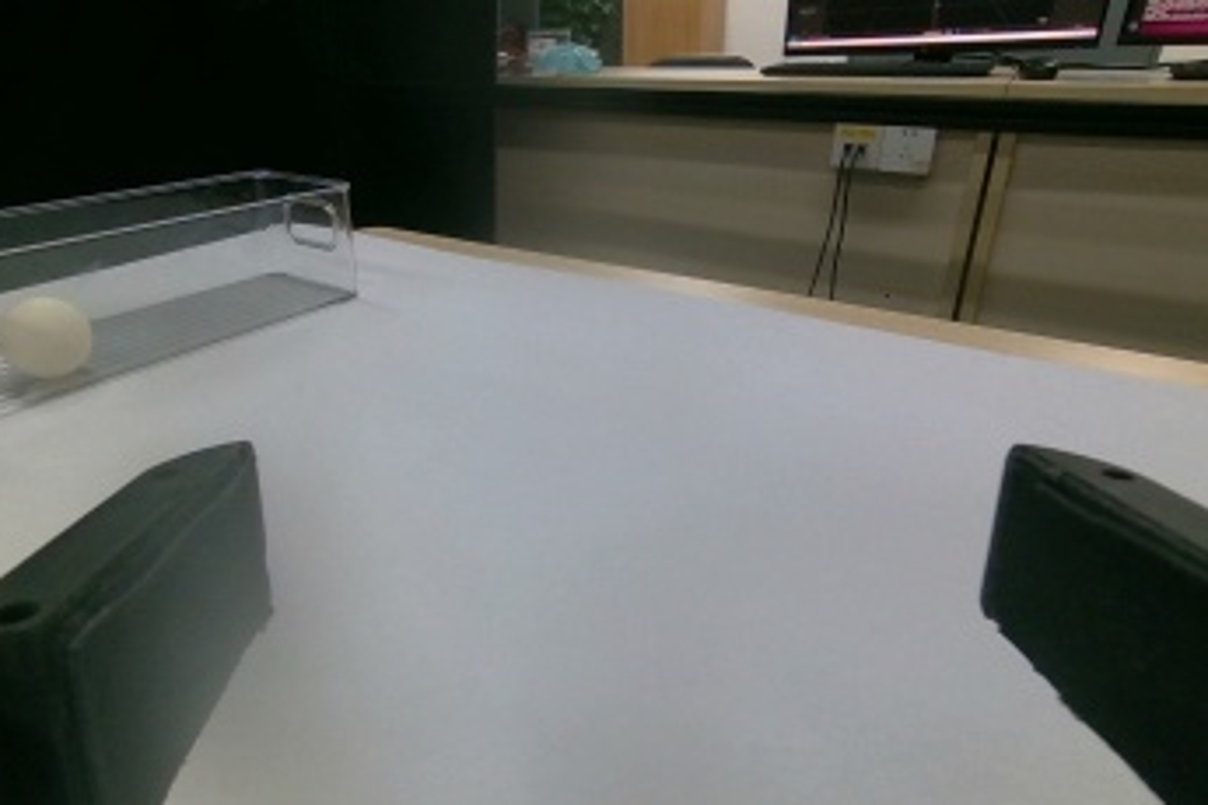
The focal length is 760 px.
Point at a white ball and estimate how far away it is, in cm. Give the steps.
Position in the image: (43, 337)
Edge pixels: (43, 299), (43, 376)
Size in pixels = 376 - 299 = 77 px
Physical size ≈ 3.7 cm
Distance from the camera = focal length * physical size / size in pixels = 760 * 3.7 / 77 = 36.5 cm
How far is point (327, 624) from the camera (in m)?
0.22
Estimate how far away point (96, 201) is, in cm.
43.9
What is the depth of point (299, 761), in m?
0.18
